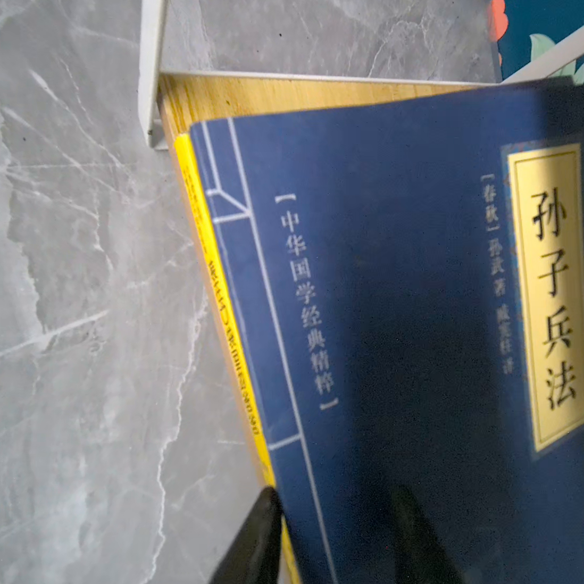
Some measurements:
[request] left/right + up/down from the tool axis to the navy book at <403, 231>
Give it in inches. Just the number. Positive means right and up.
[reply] +0.8, +2.4
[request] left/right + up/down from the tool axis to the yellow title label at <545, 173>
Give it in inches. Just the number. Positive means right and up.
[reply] +2.7, +2.7
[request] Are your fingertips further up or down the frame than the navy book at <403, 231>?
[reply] down
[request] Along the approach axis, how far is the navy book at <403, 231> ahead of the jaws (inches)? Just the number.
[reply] 1.1
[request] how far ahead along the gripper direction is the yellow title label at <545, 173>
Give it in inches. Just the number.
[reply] 2.1
